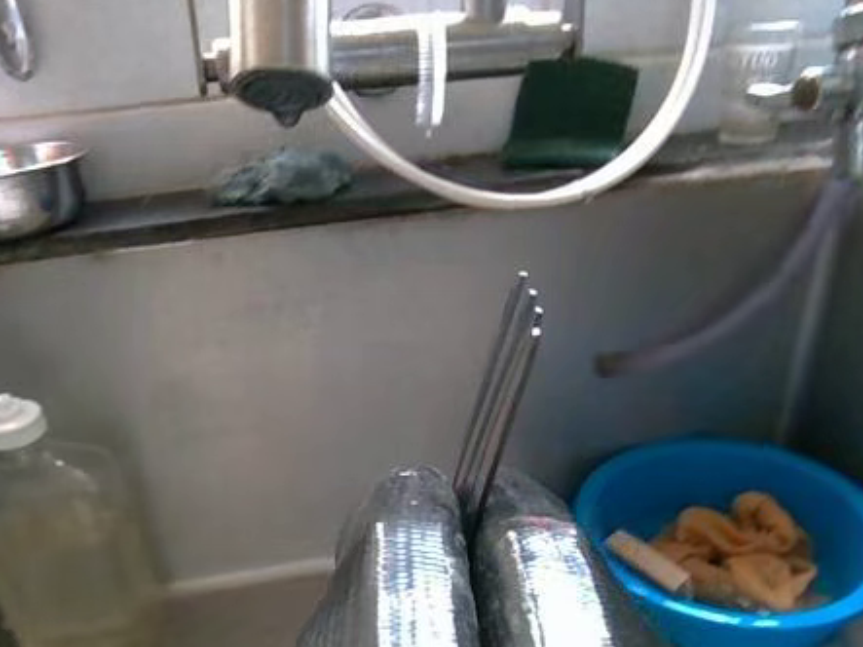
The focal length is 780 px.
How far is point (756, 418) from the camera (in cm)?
50.5
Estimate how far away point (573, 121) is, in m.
0.432
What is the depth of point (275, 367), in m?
0.424
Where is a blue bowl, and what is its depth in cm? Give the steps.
Location: (637, 492)
Edge pixels: (670, 443), (826, 640)
Span in the image = √((826 − 670)² + (640 − 443)²) = 251 px
Physical span ≈ 14.7 cm
Distance = focal length × physical span ÷ span in the image = 780 × 14.7 ÷ 251 = 45.7 cm
